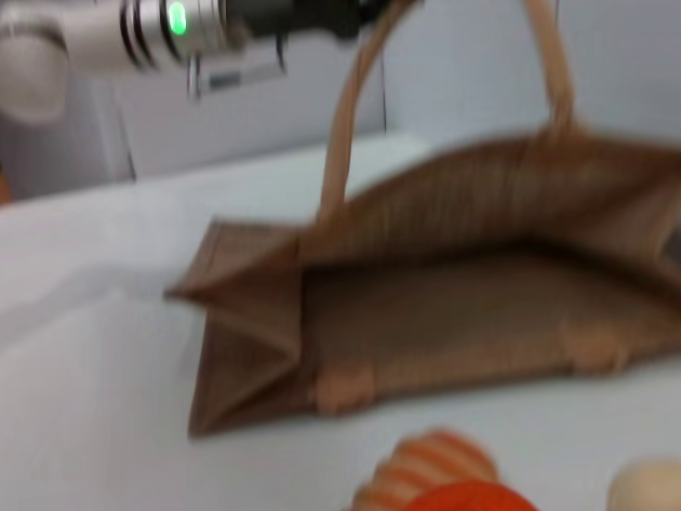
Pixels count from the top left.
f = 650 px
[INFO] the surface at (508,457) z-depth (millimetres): 403
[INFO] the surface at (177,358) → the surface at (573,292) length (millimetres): 332
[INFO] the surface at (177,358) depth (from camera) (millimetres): 530
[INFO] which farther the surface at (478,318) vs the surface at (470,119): surface at (470,119)
